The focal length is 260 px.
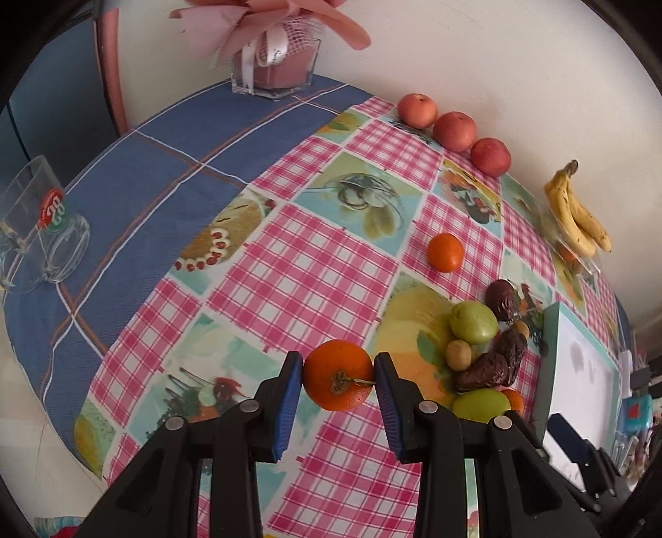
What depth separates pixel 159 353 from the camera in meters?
0.150

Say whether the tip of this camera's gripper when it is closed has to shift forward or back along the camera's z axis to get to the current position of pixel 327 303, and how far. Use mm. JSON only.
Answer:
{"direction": "forward", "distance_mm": 68}

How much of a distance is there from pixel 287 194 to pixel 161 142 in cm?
21.4

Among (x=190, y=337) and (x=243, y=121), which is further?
(x=243, y=121)

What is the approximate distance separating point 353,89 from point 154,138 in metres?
0.381

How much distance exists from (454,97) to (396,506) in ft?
1.947

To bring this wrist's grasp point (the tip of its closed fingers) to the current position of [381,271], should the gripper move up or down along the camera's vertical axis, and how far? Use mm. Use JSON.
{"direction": "up", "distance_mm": 52}

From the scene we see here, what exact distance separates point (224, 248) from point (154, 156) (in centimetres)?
19.2

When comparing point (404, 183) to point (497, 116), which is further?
point (497, 116)

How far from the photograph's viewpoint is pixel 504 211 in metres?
0.313

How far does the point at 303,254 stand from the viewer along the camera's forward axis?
0.694 feet

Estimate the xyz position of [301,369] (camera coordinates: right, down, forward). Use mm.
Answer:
(-15, 36, 112)

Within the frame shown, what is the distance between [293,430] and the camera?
0.500ft

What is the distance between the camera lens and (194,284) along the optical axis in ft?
0.591

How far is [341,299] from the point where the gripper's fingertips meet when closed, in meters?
0.077

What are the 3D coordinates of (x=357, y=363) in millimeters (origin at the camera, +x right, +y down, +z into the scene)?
(10, 32, 110)

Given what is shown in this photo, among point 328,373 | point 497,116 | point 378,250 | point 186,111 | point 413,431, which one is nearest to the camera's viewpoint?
point 413,431

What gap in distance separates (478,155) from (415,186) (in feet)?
0.607

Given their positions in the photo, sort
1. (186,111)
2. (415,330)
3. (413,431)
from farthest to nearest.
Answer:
(186,111) > (415,330) > (413,431)

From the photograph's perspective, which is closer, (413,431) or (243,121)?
(413,431)

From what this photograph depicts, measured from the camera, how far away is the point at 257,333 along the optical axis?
17.7 cm

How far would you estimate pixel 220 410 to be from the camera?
14.6cm

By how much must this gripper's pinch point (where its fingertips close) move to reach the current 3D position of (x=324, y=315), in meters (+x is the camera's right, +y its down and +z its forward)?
(-0.008, -0.016, 0.063)

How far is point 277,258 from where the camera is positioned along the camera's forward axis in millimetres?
205

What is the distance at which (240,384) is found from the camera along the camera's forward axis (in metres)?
0.159

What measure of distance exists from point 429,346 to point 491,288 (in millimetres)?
94

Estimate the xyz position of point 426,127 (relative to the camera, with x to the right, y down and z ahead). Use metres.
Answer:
(0.160, -0.288, 0.357)
